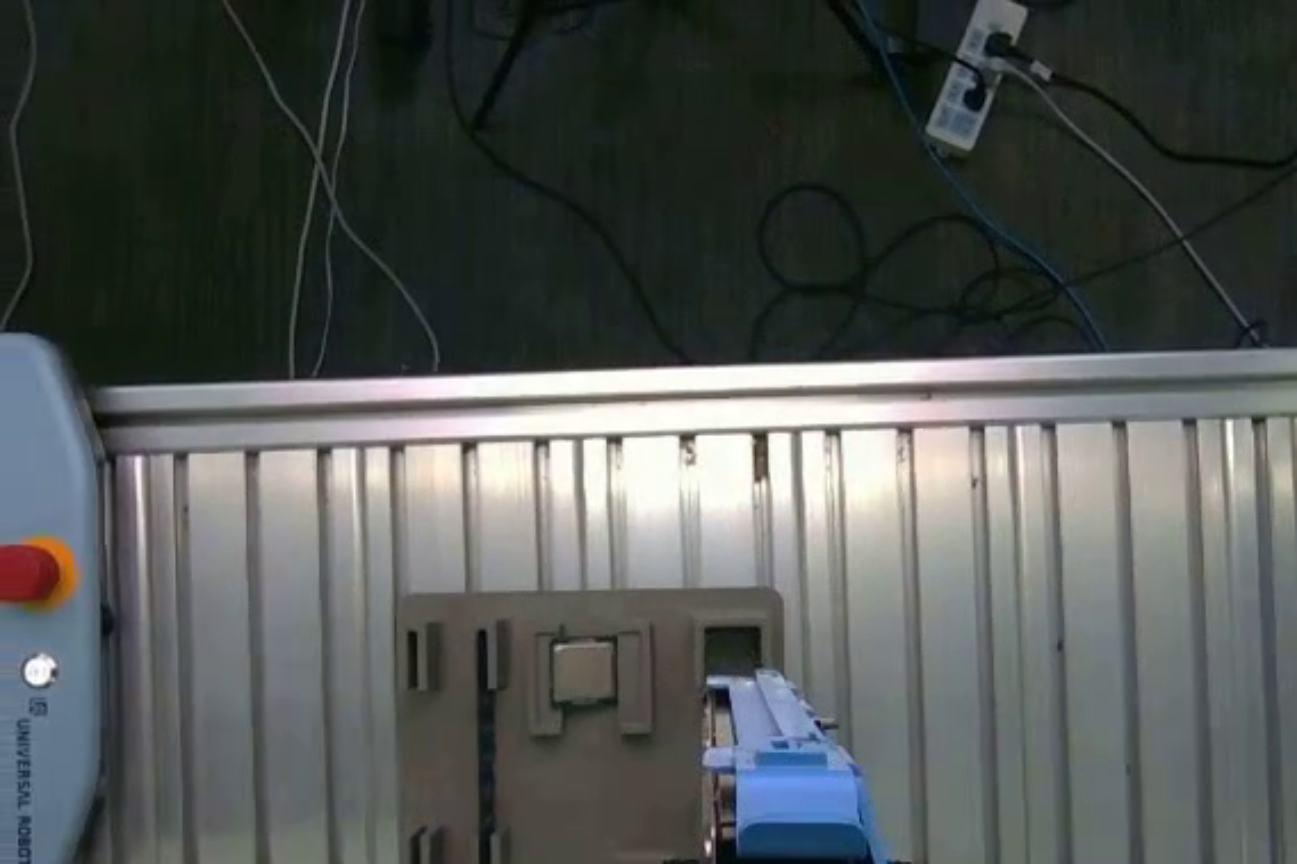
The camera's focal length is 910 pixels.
(1) In the camera view, does sliding the grey fixture away from the disk mean moving it left or right?
Solution: left
(2) A point one quarter of the way from the grey fixture toward the disk lies on which side of the grey fixture, left or right?
Solution: right
